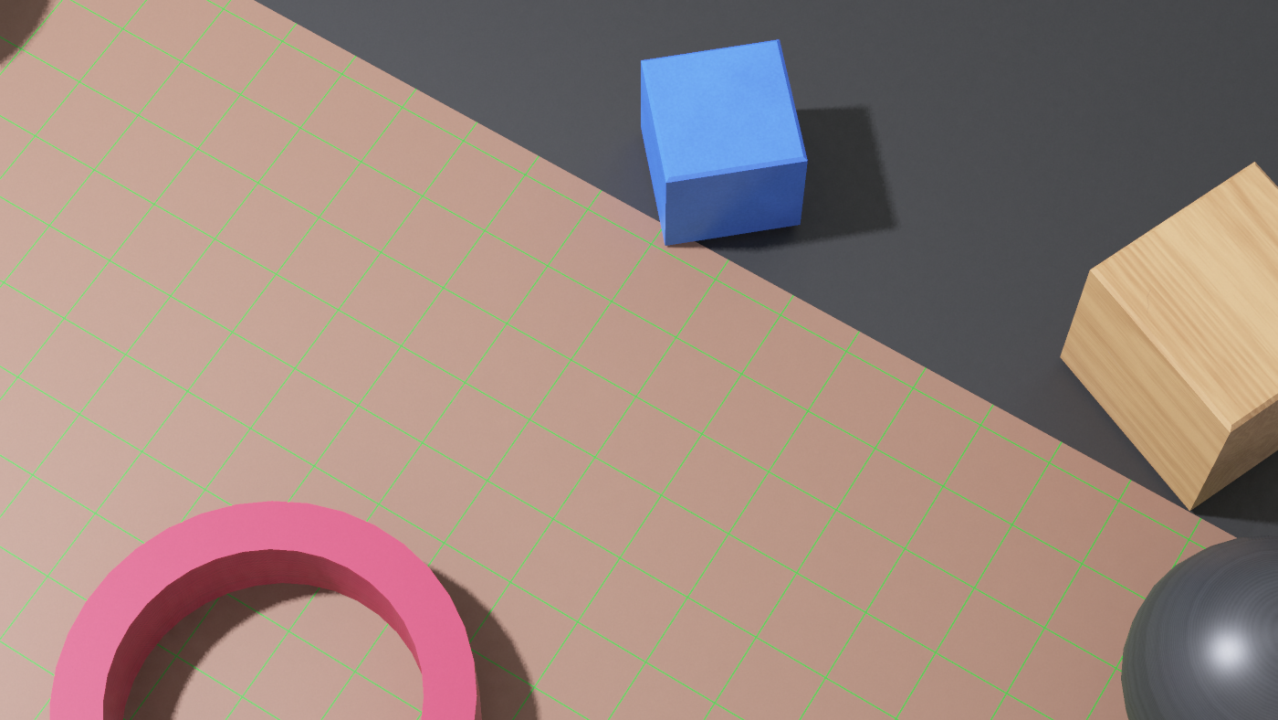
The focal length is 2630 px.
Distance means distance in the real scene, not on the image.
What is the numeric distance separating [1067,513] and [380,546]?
0.573ft

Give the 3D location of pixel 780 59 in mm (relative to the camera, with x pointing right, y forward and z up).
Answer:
(37, 683, 78)

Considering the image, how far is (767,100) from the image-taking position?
67.8 centimetres

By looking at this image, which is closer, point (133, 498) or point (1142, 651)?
point (1142, 651)

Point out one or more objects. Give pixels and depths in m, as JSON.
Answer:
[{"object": "block", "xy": [722, 142], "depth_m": 0.673}]

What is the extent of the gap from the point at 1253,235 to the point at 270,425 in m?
0.253

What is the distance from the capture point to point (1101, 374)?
66.9 cm

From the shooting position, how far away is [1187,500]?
666 millimetres

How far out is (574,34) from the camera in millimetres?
730

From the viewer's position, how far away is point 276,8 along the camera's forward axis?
734mm

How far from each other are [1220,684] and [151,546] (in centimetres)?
25.5

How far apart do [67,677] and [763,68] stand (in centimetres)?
23.3

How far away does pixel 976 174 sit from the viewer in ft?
2.334

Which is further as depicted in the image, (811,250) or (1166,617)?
(811,250)

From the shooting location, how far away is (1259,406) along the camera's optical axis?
62.4cm

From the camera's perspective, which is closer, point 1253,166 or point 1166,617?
point 1166,617

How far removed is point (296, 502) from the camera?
0.671 metres

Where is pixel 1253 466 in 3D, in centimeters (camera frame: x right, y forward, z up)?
(15.7, 67.3, -2.7)
